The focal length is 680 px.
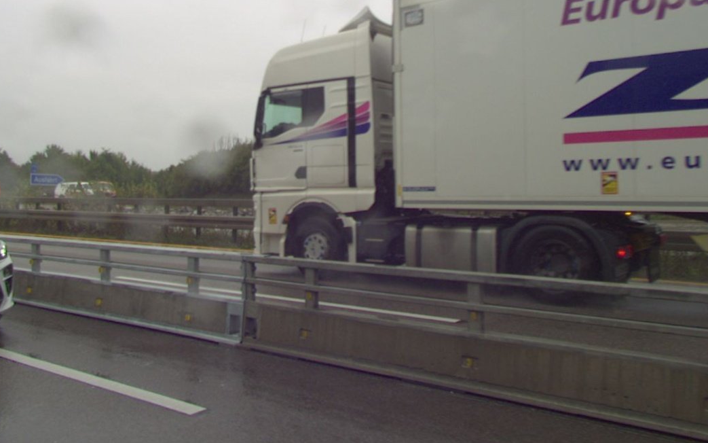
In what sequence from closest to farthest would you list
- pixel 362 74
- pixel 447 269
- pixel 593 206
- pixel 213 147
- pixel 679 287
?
pixel 679 287
pixel 593 206
pixel 447 269
pixel 362 74
pixel 213 147

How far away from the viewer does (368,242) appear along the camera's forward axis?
1009 cm

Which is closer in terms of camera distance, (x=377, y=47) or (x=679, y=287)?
(x=679, y=287)

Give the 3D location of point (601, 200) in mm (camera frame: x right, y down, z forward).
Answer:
(2768, -239, 8040)

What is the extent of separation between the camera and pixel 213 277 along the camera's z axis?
11040mm

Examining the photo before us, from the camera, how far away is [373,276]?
420 inches

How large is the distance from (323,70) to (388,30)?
110 cm

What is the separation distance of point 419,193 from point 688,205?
3.18 meters

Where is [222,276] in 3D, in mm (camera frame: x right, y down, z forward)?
(-2206, 894, 11233)

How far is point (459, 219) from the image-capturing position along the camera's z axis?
9.18 m

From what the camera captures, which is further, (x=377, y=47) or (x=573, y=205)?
(x=377, y=47)

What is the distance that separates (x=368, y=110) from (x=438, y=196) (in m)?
1.58

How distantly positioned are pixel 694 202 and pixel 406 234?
11.2 feet

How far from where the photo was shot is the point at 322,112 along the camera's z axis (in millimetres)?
10226

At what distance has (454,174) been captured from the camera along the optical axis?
29.9 ft

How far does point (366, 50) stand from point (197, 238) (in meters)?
9.39

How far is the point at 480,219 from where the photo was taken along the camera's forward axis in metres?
9.05

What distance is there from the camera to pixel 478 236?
887 cm

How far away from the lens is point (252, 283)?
33.6 feet

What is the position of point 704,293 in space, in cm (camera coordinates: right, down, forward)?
(200, 39, 420)

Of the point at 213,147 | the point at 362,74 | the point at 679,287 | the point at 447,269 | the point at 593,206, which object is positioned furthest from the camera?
the point at 213,147

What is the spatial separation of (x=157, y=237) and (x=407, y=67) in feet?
38.9

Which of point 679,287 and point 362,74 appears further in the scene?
point 362,74
